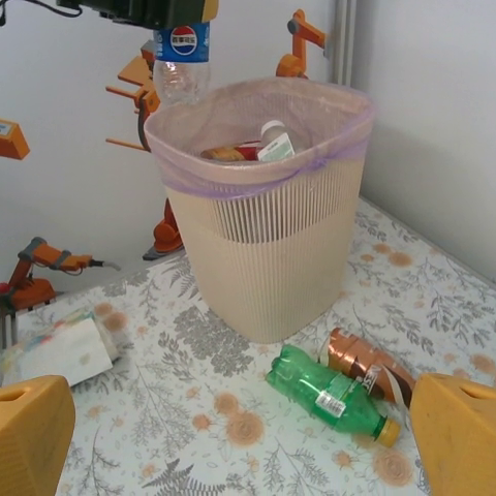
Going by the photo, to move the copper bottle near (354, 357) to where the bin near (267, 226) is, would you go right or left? left
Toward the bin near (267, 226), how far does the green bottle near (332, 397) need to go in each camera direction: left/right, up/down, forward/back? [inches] left 2.9 inches, up 7.6 inches, back 0.2 inches
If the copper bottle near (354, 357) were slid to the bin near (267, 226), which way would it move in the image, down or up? up
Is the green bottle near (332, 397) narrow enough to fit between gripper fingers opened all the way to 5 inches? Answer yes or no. yes
